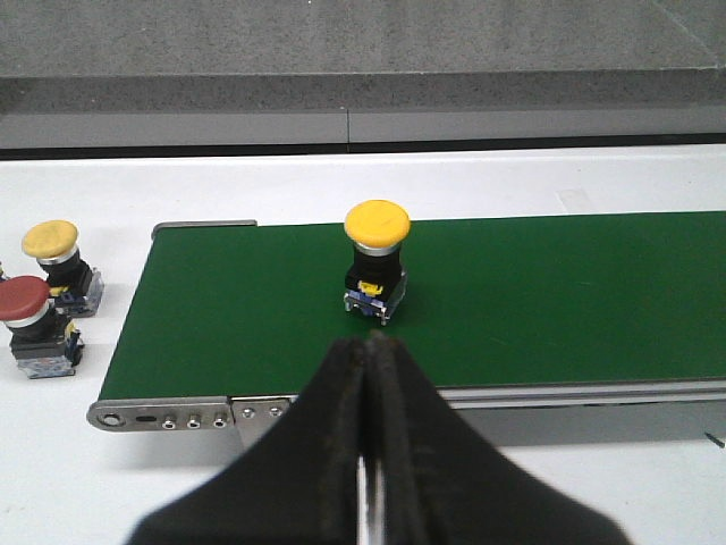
Estimate depth: the point at (44,212).
1. 544 millimetres
2. 4337 millimetres
3. 2172 millimetres
4. 1087 millimetres
1
Does the point at (579,174) fall at a range of less than 330 millimetres from the camera?
1. Yes
2. No
2
farther from camera: the point at (471,443) than the point at (179,116)?
1. Yes
2. No
2
Report the depth difference of the point at (432,363) with respect to the point at (441,433).
1. 183 millimetres
2. 259 millimetres
3. 130 millimetres
2
